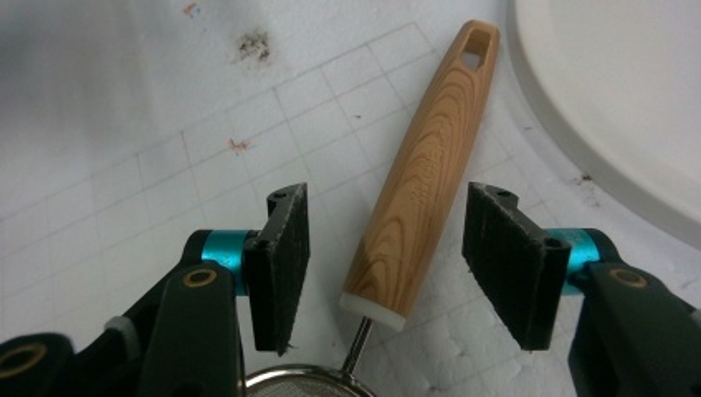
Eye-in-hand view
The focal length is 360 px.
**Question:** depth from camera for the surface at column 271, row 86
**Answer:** 166 mm

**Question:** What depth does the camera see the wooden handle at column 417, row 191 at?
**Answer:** 114 mm

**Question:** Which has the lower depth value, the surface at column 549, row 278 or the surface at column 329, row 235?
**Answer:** the surface at column 549, row 278

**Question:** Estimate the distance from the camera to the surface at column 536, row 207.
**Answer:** 125 mm

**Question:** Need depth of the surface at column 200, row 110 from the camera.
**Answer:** 170 mm

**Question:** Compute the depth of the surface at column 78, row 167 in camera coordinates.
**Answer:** 172 mm

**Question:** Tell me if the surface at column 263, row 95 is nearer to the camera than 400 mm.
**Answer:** yes

